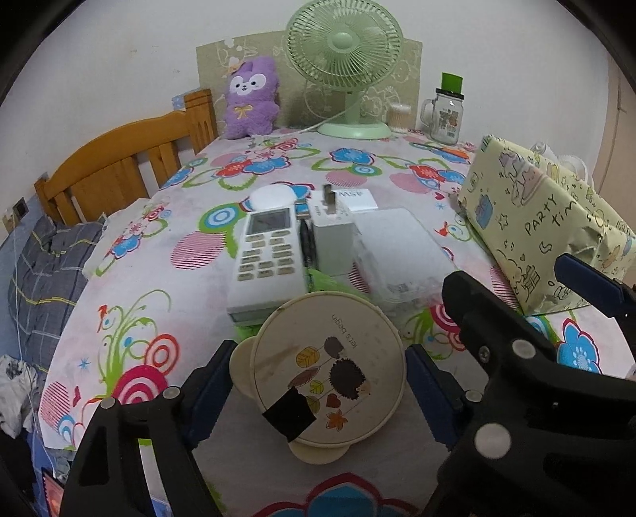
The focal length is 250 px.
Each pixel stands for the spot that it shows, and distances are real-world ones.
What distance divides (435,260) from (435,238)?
0.242ft

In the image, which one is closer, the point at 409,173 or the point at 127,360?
the point at 127,360

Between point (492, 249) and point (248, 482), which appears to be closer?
point (248, 482)

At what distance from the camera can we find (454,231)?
0.22 m

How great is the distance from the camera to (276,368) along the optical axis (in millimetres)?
96

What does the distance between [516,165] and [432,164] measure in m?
0.24

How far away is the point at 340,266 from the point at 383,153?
11.83 inches

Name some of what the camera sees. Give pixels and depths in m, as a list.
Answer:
- remote [270, 255]: 0.151 m
- round lid [326, 370]: 0.098 m

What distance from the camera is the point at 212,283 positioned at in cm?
17.4

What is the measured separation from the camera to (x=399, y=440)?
3.89 inches

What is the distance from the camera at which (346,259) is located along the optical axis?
0.555 ft

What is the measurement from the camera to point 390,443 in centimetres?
9.8

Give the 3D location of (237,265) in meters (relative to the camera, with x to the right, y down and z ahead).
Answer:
(-0.051, -0.008, 0.145)

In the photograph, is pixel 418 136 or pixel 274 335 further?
pixel 418 136

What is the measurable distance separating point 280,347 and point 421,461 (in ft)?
0.30

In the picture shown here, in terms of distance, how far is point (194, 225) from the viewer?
0.23 m

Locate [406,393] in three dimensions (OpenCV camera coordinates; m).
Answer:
(0.046, 0.062, 0.116)

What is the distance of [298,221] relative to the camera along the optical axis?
0.18 metres
